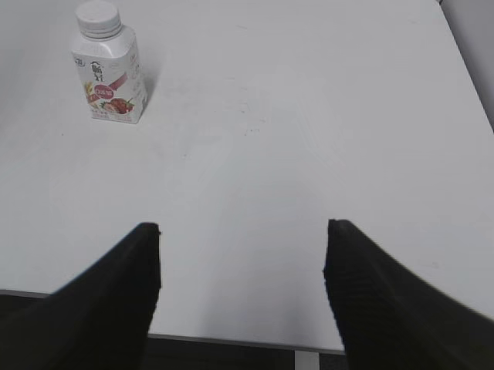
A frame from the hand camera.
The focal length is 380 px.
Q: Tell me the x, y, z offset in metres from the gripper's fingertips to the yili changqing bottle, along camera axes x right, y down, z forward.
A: (-0.140, -0.125, 0.268)
